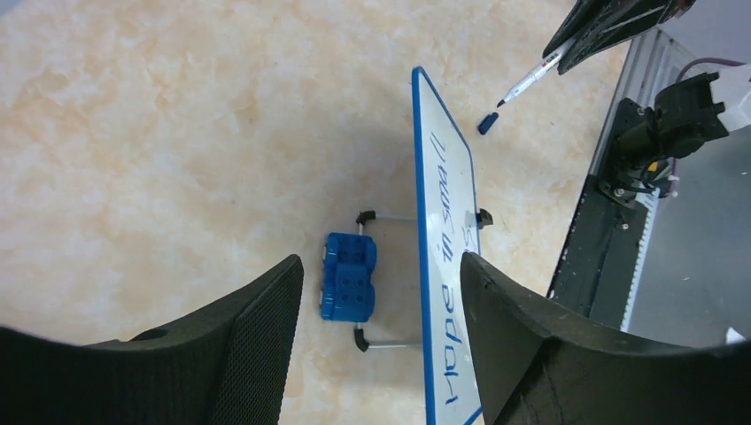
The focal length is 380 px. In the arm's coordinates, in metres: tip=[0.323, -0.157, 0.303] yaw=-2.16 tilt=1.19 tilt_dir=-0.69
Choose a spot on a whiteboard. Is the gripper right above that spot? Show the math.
Whiteboard: at (446, 205)
Where the gripper would land: (313, 307)
Gap right in the picture ≈ 0.105 m
Gap up in the picture ≈ 0.086 m
Picture right, in the arm's axes = (cos(yaw), sin(yaw)) = (cos(-2.16), sin(-2.16)) = (-0.556, -0.831)
Picture up, in the arm's axes = (-sin(yaw), cos(yaw)) = (0.831, -0.556)
Move = gap right · picture right + gap up · picture up = 0.105 · (-0.556, -0.831) + 0.086 · (0.831, -0.556) = (0.013, -0.135) m
New position = tip + move = (0.323, -0.157) + (0.013, -0.135) = (0.336, -0.292) m
Length of the move = √(0.013² + (-0.135)²) = 0.136 m
Lined up (within 0.02 m)? 0.136 ≥ 0.02, so no
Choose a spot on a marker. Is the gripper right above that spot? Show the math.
Marker: at (545, 65)
Where the gripper would land: (313, 307)
Gap right in the picture ≈ 0.150 m
Gap up in the picture ≈ 0.174 m
Picture right, in the arm's axes = (cos(yaw), sin(yaw)) = (cos(-2.16), sin(-2.16)) = (-0.556, -0.831)
Picture up, in the arm's axes = (-sin(yaw), cos(yaw)) = (0.831, -0.556)
Move = gap right · picture right + gap up · picture up = 0.150 · (-0.556, -0.831) + 0.174 · (0.831, -0.556) = (0.061, -0.221) m
New position = tip + move = (0.323, -0.157) + (0.061, -0.221) = (0.384, -0.378) m
Length of the move = √(0.061² + (-0.221)²) = 0.229 m
Lined up (within 0.02 m)? 0.229 ≥ 0.02, so no
